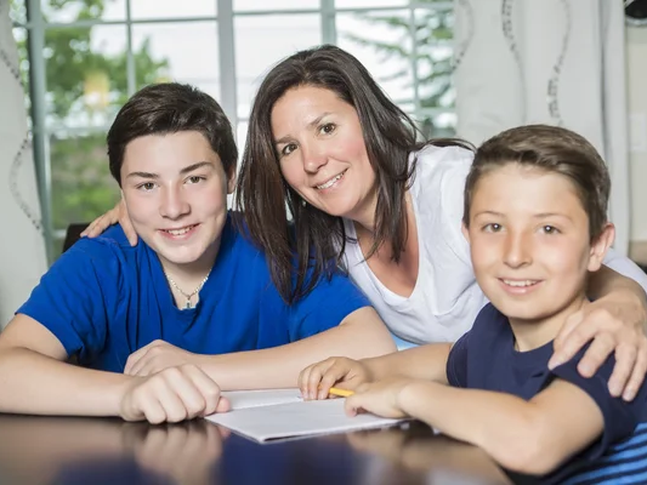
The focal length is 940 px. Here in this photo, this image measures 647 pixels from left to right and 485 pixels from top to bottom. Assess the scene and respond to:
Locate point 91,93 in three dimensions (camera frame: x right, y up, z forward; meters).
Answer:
(-1.60, 1.03, 6.48)

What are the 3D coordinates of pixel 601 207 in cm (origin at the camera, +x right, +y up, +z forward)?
(34, 4, 115)

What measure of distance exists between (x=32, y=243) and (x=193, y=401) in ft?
6.85

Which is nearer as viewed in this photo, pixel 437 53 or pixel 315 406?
pixel 315 406

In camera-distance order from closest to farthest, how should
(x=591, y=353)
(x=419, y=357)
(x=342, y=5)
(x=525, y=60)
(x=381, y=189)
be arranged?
(x=591, y=353), (x=419, y=357), (x=381, y=189), (x=525, y=60), (x=342, y=5)

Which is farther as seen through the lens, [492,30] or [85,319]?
[492,30]

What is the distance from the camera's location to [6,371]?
50.0 inches

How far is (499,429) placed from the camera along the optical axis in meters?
0.91

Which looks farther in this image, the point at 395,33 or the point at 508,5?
the point at 395,33

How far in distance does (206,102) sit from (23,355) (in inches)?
22.7

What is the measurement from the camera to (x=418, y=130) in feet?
6.05

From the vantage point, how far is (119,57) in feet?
20.3

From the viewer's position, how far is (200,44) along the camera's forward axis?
4.56 m

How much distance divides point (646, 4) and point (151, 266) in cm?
204

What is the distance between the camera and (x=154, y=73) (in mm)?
5569

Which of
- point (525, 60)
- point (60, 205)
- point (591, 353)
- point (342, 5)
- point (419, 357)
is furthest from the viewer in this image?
point (60, 205)

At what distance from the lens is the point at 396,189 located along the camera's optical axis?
5.63ft

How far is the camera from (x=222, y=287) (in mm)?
1675

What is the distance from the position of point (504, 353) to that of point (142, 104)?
2.48ft

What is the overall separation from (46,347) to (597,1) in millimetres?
2135

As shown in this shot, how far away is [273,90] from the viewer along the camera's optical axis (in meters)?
1.65

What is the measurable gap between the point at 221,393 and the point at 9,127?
6.58 feet

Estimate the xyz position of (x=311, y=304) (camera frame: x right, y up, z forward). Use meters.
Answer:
(-0.02, -0.11, 1.60)
